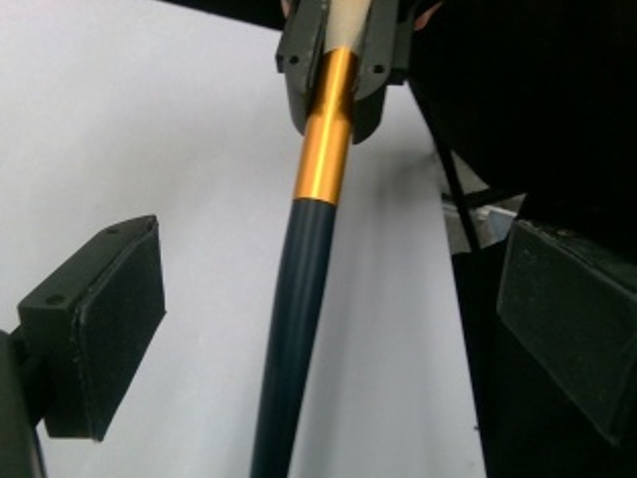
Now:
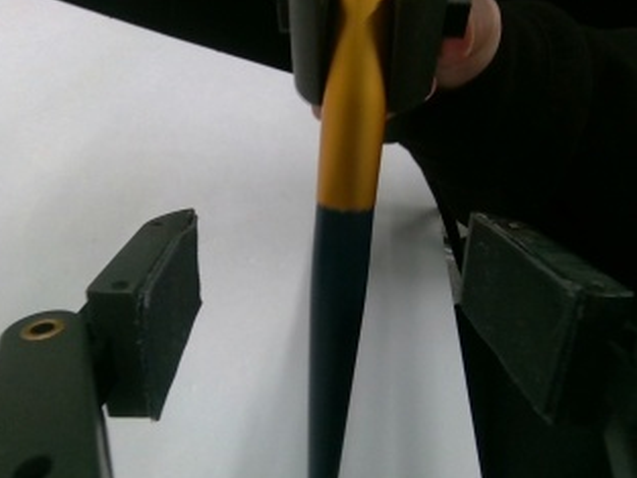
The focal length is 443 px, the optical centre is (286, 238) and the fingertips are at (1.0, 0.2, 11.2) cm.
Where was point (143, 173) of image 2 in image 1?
[140, 141]
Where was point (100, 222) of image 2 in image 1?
[102, 190]
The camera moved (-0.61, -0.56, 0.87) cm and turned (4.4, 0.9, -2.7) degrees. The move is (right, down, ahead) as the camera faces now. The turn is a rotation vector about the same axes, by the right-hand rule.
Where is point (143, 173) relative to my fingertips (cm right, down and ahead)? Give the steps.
Match in image 1: (140, 141)
Lens distortion: small
With the camera's turn undone = (140, 141) rotated by (-4.4, -0.9, 2.7) degrees = (138, 169)
Parallax in x = 138 - 143 = -5 px, too small to triangulate
Depth: about 31.8 cm
Right of the camera = (x - centre x) * depth / focal length = (143 - 286) * 31.8 / 443 = -10.3 cm
Down from the camera = (y - centre y) * depth / focal length = (173 - 238) * 31.8 / 443 = -4.7 cm
Offset = (right, down, depth) - fingertips = (-10.3, -4.7, 31.8) - (1.0, 0.2, 11.2) = (-11.3, -4.9, 20.6) cm
Between the fingers? no
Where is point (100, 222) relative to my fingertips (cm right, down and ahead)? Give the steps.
Match in image 1: (102, 190)
Lens distortion: small
With the camera's turn undone = (102, 190) rotated by (-4.4, -0.9, 2.7) degrees = (97, 215)
Parallax in y = 215 - 222 = -7 px, too small to triangulate
Depth: about 27.6 cm
Right of the camera = (x - centre x) * depth / focal length = (100 - 286) * 27.6 / 443 = -11.6 cm
Down from the camera = (y - centre y) * depth / focal length = (222 - 238) * 27.6 / 443 = -1.0 cm
Offset = (right, down, depth) - fingertips = (-11.6, -1.0, 27.6) - (1.0, 0.2, 11.2) = (-12.6, -1.2, 16.4) cm
Between the fingers? no
